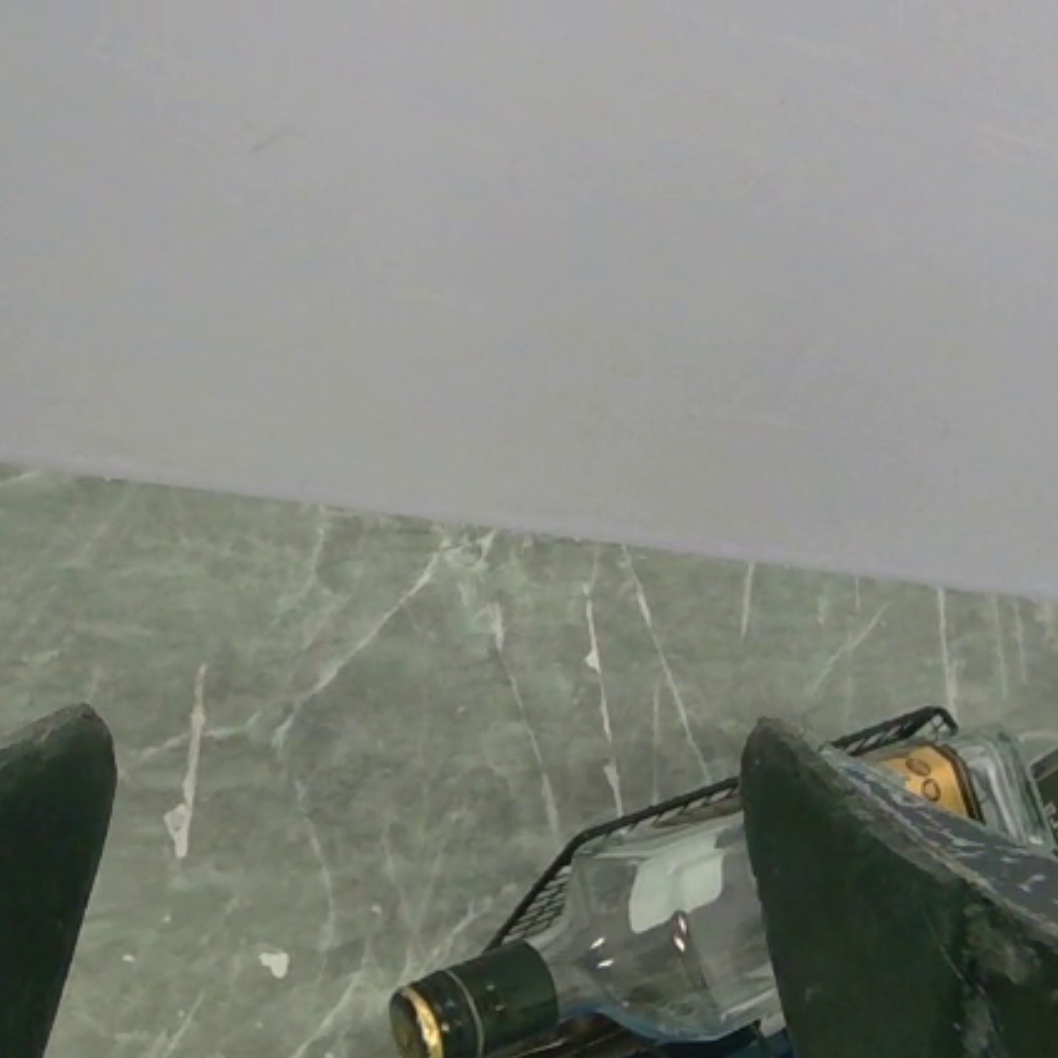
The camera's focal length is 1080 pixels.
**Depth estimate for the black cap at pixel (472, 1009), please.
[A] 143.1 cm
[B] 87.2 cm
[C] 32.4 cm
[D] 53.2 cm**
C

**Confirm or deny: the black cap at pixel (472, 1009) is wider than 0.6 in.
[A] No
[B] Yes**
B

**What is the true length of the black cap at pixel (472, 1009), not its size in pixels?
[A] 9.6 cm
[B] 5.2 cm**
B

